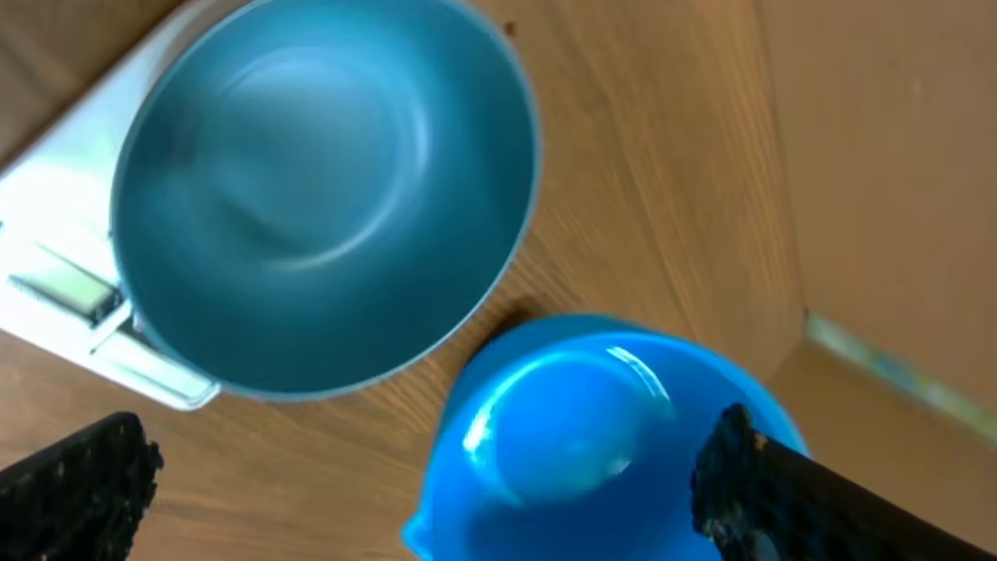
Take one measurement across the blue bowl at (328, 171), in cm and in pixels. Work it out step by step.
Actual span ≈ 16.0 cm
Edges: (162, 348), (487, 23)
Span in the image = √((487 - 162)² + (348 - 23)²) = 460 px
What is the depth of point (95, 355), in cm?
27.5
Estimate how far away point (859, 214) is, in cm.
55.3
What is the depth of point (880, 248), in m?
0.571
